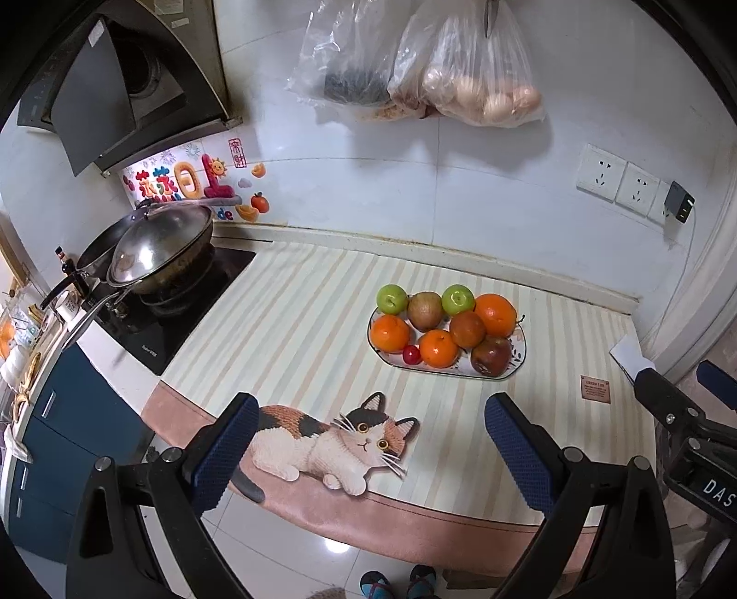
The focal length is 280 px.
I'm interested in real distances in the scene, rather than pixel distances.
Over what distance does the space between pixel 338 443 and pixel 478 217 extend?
47.9 cm

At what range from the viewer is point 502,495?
304 mm

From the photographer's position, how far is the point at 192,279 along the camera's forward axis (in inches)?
21.88

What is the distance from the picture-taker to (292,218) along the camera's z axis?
675 millimetres

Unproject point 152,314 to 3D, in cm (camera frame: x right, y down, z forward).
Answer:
(-56.7, 0.4, 57.3)

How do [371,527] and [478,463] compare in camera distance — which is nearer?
[371,527]

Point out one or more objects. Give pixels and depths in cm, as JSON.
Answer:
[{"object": "lid", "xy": [159, 249], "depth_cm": 46.6}, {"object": "oval white plate", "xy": [517, 366], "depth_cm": 41.1}, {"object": "small red cherry", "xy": [412, 355], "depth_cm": 43.4}, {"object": "kiwi", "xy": [424, 310], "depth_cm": 45.8}]

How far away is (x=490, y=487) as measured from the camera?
0.315 metres

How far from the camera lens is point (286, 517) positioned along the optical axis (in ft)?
1.010

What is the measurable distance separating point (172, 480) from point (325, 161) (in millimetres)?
594

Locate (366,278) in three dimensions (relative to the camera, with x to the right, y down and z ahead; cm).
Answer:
(-0.8, -7.4, 60.6)

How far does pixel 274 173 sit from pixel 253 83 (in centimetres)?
23.4

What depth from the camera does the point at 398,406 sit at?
415 mm

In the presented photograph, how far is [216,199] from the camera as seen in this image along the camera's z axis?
0.696m

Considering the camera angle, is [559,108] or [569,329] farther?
[569,329]

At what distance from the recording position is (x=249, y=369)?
47.1 centimetres

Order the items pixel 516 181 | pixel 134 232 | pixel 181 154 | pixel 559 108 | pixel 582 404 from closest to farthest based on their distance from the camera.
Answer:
1. pixel 559 108
2. pixel 582 404
3. pixel 516 181
4. pixel 134 232
5. pixel 181 154

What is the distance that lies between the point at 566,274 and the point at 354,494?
597mm
